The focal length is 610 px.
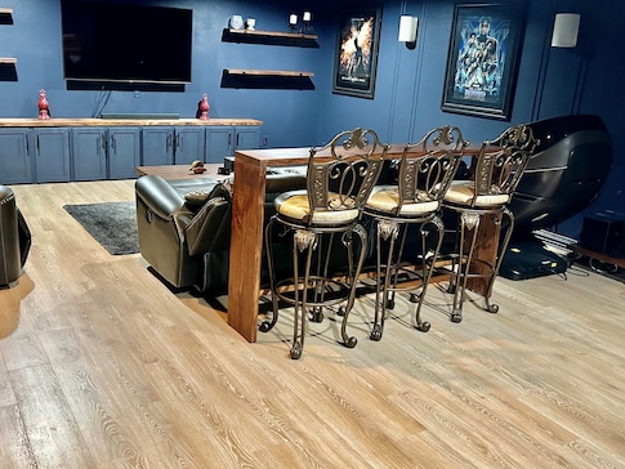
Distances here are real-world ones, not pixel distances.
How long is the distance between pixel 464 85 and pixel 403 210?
3.66 m

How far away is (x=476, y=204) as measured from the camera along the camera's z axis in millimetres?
3486

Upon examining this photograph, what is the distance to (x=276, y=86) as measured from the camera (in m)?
8.25

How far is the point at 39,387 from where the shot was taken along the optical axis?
2.66 m

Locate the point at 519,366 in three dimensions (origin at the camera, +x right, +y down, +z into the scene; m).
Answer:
(1.07, 0.68, 3.19)

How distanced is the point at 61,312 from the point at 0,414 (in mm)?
1042

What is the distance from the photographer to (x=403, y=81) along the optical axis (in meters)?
7.19

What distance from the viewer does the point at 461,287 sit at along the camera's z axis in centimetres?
379

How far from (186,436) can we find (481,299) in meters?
2.37

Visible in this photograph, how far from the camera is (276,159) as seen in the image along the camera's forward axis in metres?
2.93

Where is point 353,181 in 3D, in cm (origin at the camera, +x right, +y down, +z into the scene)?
(20, -25, 291)

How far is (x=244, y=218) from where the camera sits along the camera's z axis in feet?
10.1

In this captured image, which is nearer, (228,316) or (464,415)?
(464,415)

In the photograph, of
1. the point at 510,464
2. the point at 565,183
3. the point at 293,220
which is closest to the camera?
the point at 510,464

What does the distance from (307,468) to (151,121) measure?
5.42m

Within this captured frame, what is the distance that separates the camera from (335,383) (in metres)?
2.88

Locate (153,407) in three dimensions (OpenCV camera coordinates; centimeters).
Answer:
(-68, 74, 257)

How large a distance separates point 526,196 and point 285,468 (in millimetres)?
3139

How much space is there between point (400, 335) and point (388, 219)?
0.71 m

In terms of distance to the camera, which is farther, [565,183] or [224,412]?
[565,183]

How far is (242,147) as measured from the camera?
7.71 m

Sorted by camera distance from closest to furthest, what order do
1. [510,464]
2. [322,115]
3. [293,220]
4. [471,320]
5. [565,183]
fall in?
[510,464]
[293,220]
[471,320]
[565,183]
[322,115]

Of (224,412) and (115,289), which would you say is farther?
(115,289)
